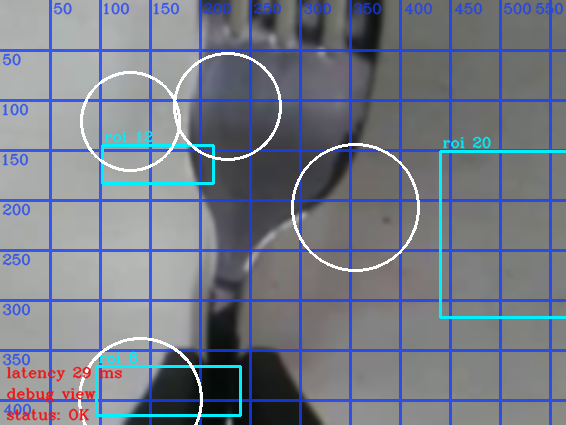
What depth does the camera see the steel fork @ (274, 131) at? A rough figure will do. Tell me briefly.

106 mm, roughly.

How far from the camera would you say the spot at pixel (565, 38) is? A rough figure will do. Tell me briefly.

111 mm, roughly.

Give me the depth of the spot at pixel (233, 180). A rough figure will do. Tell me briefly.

108 mm or so.

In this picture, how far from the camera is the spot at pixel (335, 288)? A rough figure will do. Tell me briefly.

127 mm.

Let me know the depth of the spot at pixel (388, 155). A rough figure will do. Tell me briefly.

118 mm from the camera.

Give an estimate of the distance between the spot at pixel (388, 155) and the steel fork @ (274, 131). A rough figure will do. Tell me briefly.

Approximately 21 mm.

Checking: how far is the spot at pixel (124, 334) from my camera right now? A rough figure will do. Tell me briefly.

Roughly 132 mm from the viewpoint.

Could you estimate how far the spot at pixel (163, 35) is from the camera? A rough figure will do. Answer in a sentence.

Its depth is about 113 mm.

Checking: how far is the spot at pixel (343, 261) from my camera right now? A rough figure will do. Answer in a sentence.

It's about 125 mm away.

